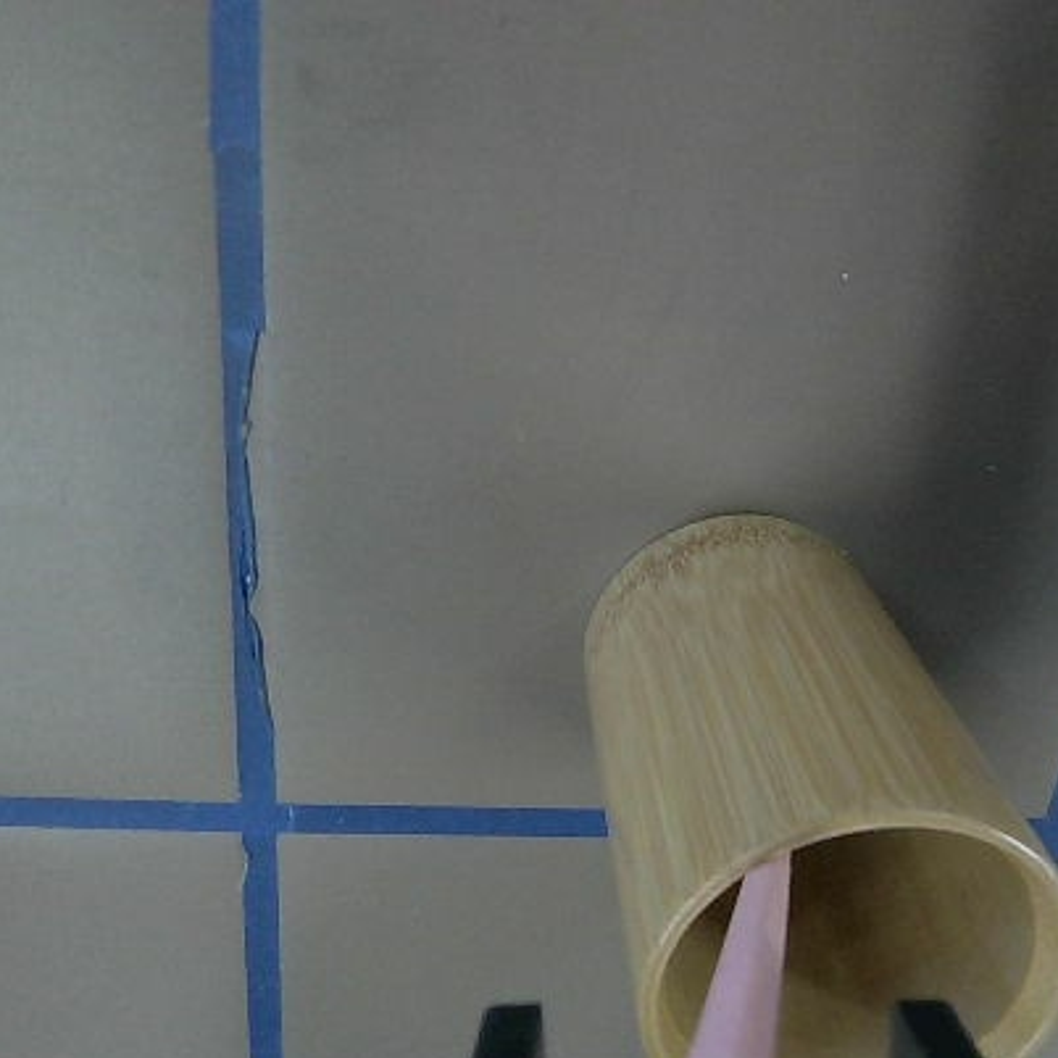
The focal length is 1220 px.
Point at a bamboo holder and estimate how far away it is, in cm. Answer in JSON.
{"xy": [769, 722], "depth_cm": 23.2}
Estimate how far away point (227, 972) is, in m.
0.367
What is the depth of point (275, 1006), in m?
0.375
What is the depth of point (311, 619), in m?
0.315
